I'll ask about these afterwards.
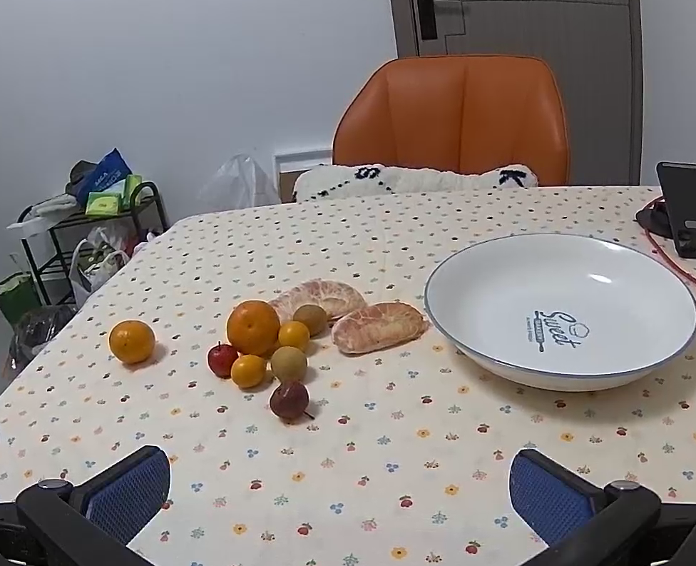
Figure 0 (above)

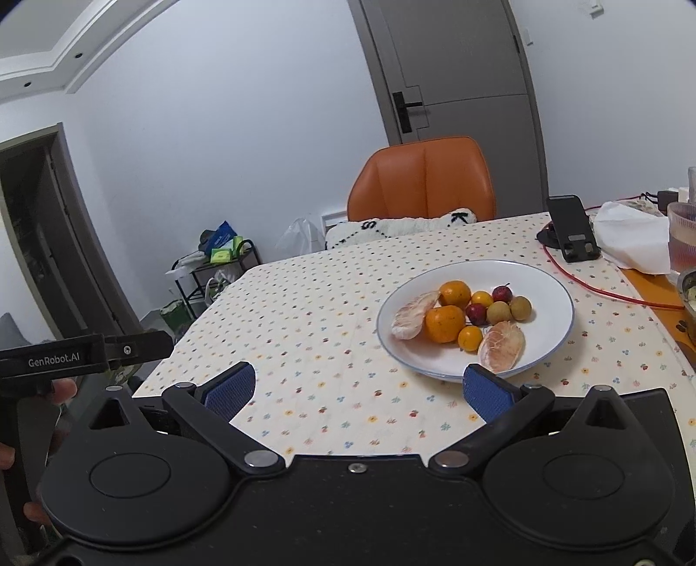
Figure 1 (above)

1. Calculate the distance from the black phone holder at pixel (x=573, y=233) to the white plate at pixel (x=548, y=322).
About 21.3 cm
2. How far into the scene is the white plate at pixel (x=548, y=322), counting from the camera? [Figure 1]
About 28.6 cm
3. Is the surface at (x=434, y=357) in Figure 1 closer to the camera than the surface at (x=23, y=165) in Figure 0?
Yep
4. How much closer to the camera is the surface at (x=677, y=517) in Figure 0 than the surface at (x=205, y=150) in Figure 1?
172.9 cm
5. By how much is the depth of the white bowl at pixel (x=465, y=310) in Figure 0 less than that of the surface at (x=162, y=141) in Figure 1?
138.0 cm
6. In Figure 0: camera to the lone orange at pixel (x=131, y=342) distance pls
About 41.0 cm
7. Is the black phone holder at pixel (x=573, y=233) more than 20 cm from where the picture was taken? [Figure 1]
Yep
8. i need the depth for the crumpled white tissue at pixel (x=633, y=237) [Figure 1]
About 31.2 cm
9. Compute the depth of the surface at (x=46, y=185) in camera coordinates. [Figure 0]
About 209.4 cm
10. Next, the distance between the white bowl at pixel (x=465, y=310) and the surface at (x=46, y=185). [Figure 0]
About 226.7 cm
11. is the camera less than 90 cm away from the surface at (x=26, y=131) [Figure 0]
Nope
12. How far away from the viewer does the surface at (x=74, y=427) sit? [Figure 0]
About 35.4 cm
